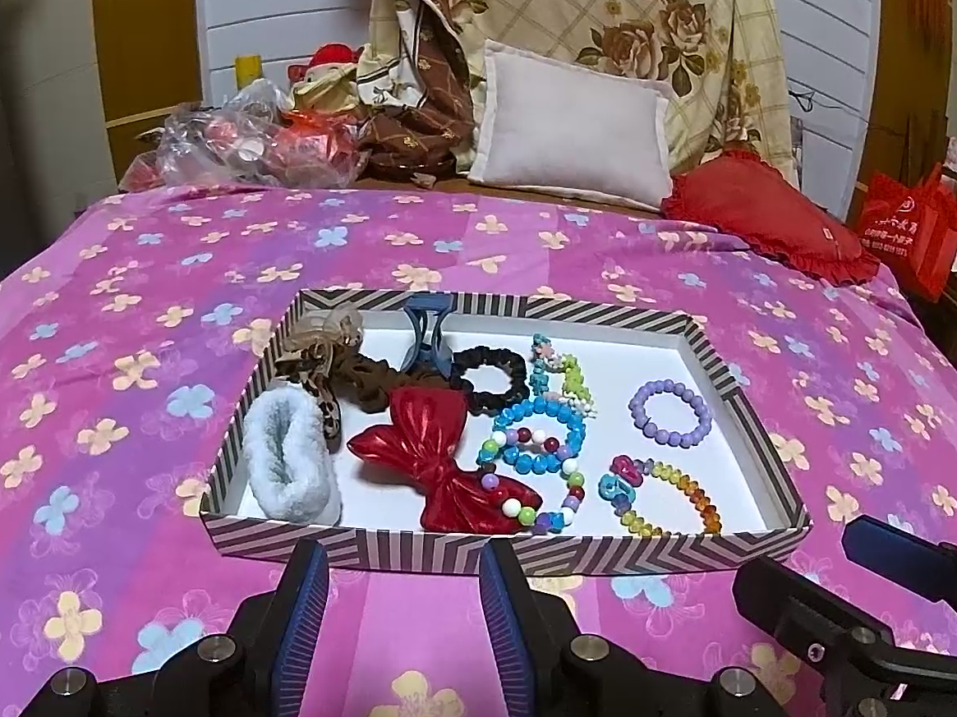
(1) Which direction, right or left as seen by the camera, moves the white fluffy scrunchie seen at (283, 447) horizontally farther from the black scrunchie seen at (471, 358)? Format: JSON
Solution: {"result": "left"}
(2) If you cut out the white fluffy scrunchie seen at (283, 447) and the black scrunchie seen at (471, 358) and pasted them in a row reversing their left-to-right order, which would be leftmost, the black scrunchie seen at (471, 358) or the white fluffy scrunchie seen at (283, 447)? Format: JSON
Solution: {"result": "the black scrunchie"}
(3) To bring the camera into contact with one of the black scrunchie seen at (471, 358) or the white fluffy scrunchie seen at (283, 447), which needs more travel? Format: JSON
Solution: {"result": "the black scrunchie"}
